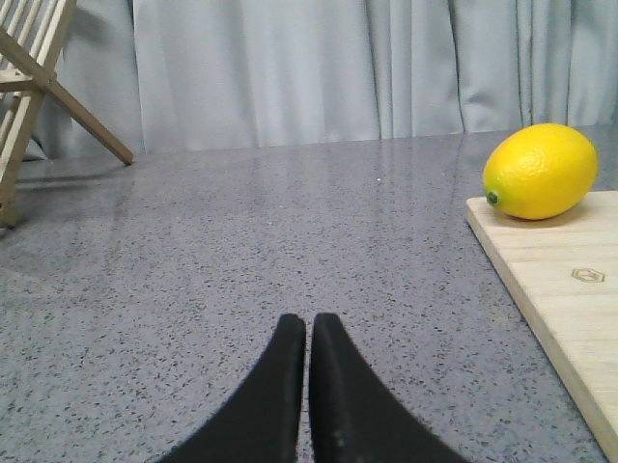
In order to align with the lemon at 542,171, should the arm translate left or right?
My answer: right.
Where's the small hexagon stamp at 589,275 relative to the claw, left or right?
Right!
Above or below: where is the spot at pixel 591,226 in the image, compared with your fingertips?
In the image, the spot at pixel 591,226 is above the fingertips.
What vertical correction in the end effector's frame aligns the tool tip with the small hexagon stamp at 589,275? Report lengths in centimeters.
The gripper should go 6.0 cm down.
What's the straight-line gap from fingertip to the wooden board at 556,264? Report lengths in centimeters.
Around 23.2 cm, I'd say.
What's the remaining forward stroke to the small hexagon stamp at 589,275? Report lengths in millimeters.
The small hexagon stamp at 589,275 is 148 mm ahead.
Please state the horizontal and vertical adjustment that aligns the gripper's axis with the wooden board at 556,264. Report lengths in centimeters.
Shift 15.3 cm right and 6.1 cm down.
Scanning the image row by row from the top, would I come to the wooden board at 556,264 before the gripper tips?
Yes.
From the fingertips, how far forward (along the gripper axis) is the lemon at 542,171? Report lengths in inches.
About 8.3 in along the axis.
